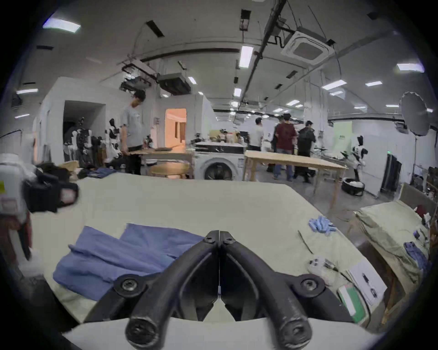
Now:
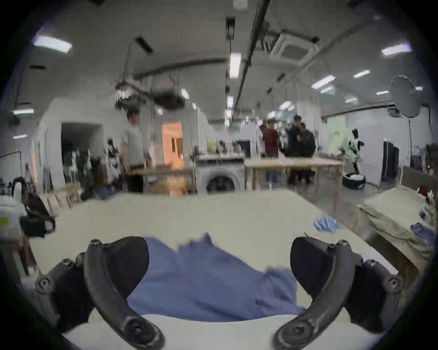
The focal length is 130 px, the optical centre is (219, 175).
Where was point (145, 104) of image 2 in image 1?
[151, 87]
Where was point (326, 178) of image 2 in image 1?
[325, 180]
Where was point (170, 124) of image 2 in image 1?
[174, 109]
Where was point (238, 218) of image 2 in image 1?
[232, 208]
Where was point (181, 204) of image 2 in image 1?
[175, 188]
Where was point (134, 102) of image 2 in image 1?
[140, 84]
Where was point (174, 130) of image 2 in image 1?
[178, 116]
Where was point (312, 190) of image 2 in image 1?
[310, 190]
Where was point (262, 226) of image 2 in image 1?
[255, 219]
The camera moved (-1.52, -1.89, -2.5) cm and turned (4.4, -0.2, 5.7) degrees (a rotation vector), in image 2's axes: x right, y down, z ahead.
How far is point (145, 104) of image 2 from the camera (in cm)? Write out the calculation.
Match in image 1: (151, 87)
Lens distortion: too large to triangulate
Depth ≈ 513.9 cm
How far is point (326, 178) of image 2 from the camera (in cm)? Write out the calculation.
Match in image 1: (325, 180)
Lens distortion: too large to triangulate
Depth ≈ 330.8 cm
